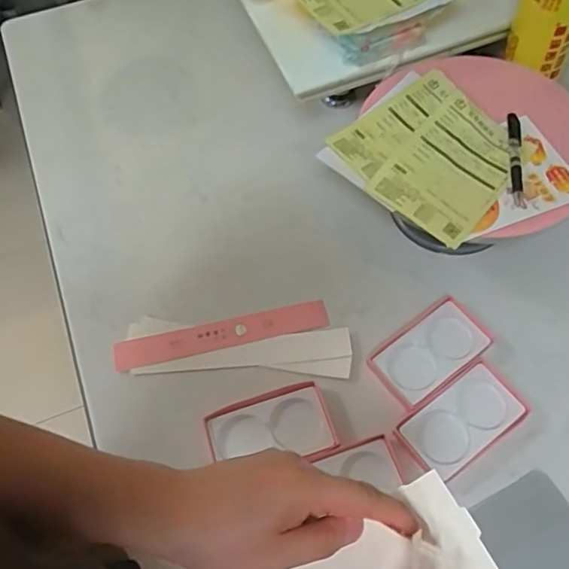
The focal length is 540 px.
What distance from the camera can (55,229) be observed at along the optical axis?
79.8cm

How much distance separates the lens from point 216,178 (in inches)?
32.38

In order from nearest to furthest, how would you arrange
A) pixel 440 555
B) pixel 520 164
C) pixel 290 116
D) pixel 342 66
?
pixel 440 555 < pixel 520 164 < pixel 342 66 < pixel 290 116

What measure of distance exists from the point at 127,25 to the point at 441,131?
0.671 m

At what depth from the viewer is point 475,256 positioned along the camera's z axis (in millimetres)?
742

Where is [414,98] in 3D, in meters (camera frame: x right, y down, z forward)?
(0.168, -0.240, 0.699)

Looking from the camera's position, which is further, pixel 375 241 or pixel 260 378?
pixel 375 241

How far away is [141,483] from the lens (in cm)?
33.4

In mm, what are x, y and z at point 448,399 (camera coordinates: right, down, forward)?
(195, 136, 640)

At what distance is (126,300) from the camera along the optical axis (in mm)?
737

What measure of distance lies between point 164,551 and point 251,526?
53 mm

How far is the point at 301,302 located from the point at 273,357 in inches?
3.39

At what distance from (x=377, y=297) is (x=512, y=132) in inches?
10.44

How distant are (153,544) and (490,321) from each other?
527 mm

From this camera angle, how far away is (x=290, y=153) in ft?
2.766

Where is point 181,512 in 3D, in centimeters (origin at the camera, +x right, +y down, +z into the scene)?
(-6.2, 13.7, 32.3)

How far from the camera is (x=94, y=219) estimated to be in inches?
31.49

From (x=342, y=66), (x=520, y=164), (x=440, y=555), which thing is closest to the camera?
(x=440, y=555)

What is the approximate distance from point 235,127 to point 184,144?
0.293 ft

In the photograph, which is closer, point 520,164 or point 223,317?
point 520,164

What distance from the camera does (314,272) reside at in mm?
754

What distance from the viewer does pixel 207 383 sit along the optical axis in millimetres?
679
